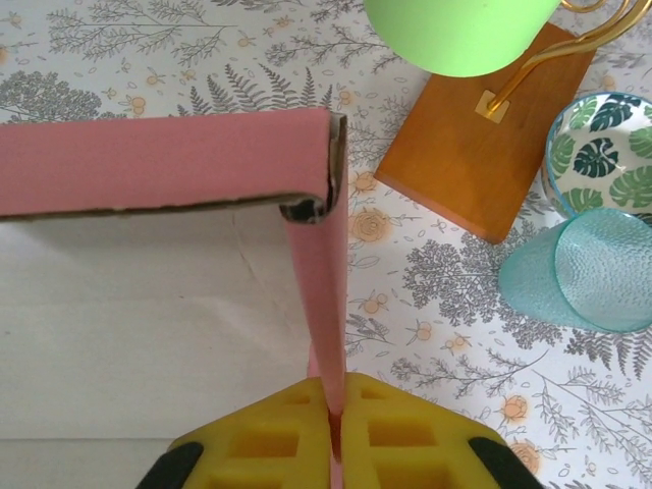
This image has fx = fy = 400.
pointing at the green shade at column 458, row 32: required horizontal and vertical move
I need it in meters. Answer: Right: 0.051 meters and up: 0.082 meters.
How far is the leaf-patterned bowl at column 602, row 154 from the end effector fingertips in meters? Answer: ~0.368 meters.
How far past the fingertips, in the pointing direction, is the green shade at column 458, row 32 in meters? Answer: ~0.105 meters.
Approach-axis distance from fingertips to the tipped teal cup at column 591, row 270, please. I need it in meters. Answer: ~0.194 meters.
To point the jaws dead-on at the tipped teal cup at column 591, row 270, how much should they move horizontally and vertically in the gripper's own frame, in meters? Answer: Right: 0.201 meters and down: 0.074 meters.
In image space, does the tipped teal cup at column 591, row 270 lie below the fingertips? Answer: No.
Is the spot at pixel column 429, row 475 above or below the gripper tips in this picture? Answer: Below.
